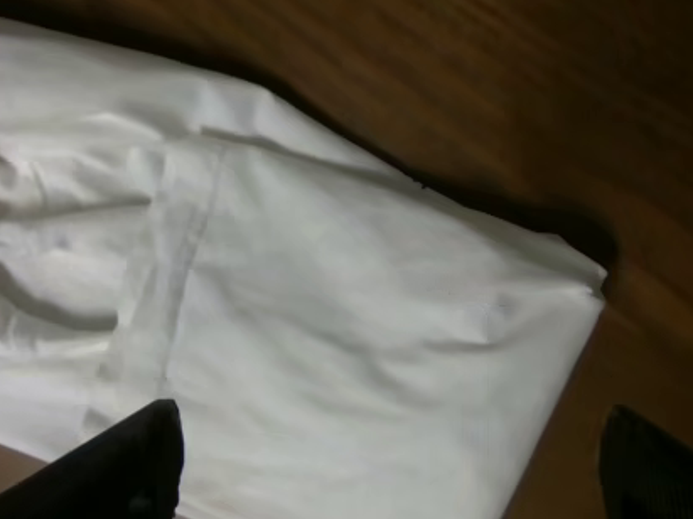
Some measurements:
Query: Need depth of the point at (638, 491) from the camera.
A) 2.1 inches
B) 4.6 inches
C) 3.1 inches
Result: C) 3.1 inches
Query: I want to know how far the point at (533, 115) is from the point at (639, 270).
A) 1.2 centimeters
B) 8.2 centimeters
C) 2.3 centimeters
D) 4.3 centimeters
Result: B) 8.2 centimeters
